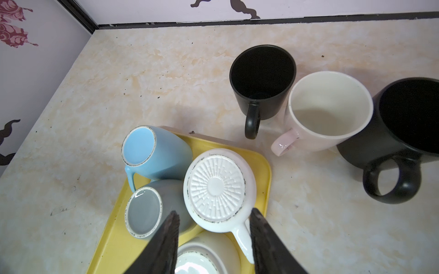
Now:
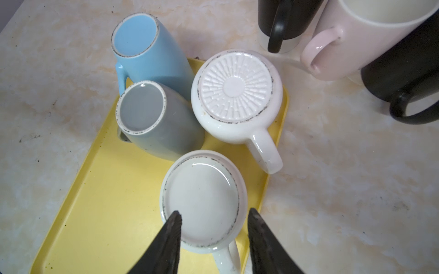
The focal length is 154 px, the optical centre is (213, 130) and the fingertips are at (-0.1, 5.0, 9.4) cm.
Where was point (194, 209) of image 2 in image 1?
out of view
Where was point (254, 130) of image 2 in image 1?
[233, 227]
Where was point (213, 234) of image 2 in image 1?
out of view
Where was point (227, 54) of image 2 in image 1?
[209, 157]
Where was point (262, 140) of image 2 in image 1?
[241, 233]
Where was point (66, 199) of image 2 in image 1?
[88, 271]
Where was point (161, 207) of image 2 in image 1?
out of view
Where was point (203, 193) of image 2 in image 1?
out of view
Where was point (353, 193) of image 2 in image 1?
[341, 267]
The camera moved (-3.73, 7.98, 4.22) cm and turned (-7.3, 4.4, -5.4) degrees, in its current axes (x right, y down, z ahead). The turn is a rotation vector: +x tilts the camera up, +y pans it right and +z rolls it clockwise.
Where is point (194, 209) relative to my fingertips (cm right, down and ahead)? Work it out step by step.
In image 1: out of view, so can't triangulate
Depth by eye ≈ 13.6 cm
Right of the camera ≈ -1.6 cm
Down from the camera ≈ 6.6 cm
From the fingertips = (right, down, depth) - fingertips = (-1.6, 6.6, 13.6) - (-0.1, 5.0, 9.4) = (-1.5, 1.6, 4.2) cm
Is that point where the fingertips would close? no
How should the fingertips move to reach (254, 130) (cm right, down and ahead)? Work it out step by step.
In image 1: (233, 227)
Lens distortion: small, but non-square pixels can throw off triangulation
Depth by eye ≈ 14.2 cm
Right of the camera = (x - centre x) × depth / focal length = (254 - 213) × 14.2 / 154 = 3.8 cm
Down from the camera = (y - centre y) × depth / focal length = (130 - 130) × 14.2 / 154 = 0.0 cm
From the fingertips = (right, down, depth) - fingertips = (3.8, 0.0, 14.2) - (-0.1, 5.0, 9.4) = (3.9, -5.0, 4.8) cm
Is that point where the fingertips would close? no
